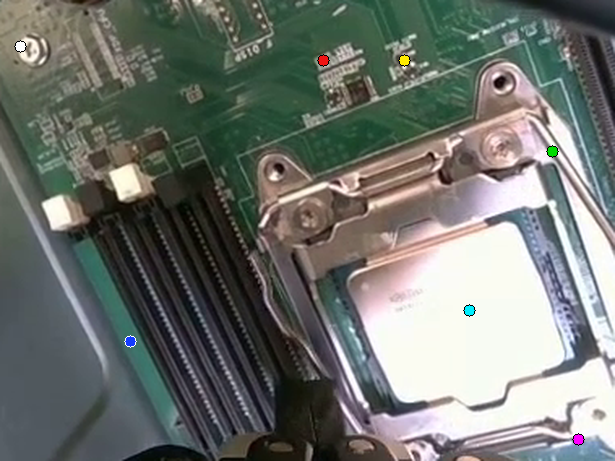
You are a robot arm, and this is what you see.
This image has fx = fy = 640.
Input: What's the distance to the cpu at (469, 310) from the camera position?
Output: approximately 15 cm
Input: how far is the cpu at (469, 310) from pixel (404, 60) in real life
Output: approximately 6 cm
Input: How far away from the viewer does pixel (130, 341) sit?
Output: approximately 18 cm
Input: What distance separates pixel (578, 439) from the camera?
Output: approximately 17 cm
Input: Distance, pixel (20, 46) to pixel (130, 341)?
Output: approximately 9 cm
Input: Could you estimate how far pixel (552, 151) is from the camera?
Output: approximately 14 cm
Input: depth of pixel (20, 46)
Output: approximately 16 cm
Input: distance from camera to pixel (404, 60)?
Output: approximately 15 cm
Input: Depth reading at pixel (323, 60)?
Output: approximately 15 cm
